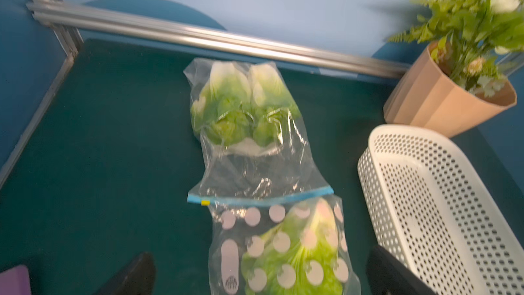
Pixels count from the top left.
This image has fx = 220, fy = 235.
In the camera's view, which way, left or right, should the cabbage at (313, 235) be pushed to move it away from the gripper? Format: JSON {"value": "right"}
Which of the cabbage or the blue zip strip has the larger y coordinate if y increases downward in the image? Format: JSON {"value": "the cabbage"}
